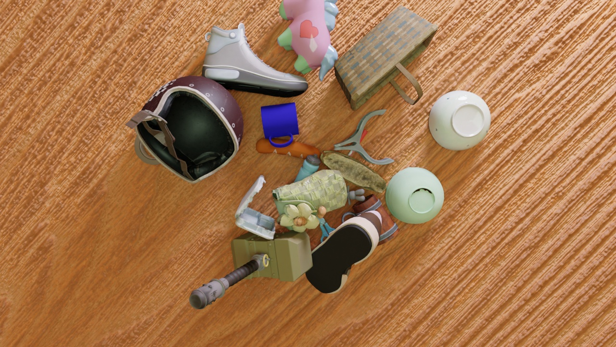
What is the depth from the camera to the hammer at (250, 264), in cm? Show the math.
Edge pixels: (189, 297), (312, 260)
True size parallel to the image plane ~ 28.6 cm
Size in pixels = sqrt((312 - 189)**2 + (297 - 260)**2) = 128 px
Focal length ~ 440 px
Depth = focal length * true size / size in pixels = 440 * 28.6 / 128 = 98.3 cm
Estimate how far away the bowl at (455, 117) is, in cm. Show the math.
Edge pixels: (428, 120), (491, 120)
True size parallel to the image plane ~ 15.8 cm
Size in pixels = 491 - 428 = 63 px
Depth = focal length * true size / size in pixels = 440 * 15.8 / 63 = 110.3 cm
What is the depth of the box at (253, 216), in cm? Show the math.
Edge pixels: (258, 177), (273, 239)
True size parallel to the image plane ~ 15.0 cm
Size in pixels = sqrt((273 - 258)**2 + (239 - 177)**2) = 64 px
Depth = focal length * true size / size in pixels = 440 * 15.0 / 64 = 103.1 cm
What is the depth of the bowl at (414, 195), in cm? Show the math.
Edge pixels: (384, 195), (444, 195)
True size parallel to the image plane ~ 15.0 cm
Size in pixels = 444 - 384 = 60 px
Depth = focal length * true size / size in pixels = 440 * 15.0 / 60 = 110.0 cm
